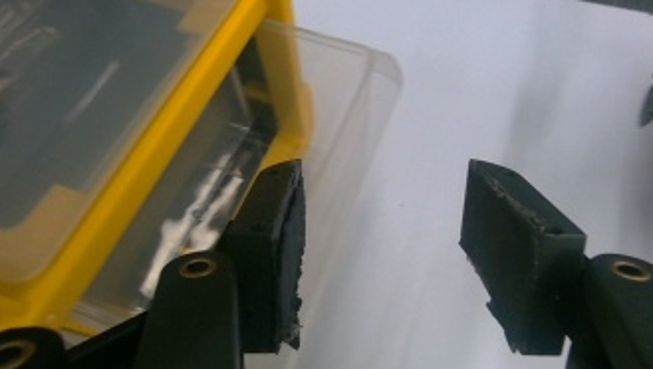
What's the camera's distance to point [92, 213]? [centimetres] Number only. 11.5
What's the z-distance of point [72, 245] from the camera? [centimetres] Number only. 11.1
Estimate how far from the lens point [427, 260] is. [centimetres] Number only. 22.8
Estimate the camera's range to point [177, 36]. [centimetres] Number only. 13.2
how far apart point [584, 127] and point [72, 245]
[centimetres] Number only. 27.6
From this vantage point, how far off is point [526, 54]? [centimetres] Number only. 29.1
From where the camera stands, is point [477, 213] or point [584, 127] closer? point [477, 213]
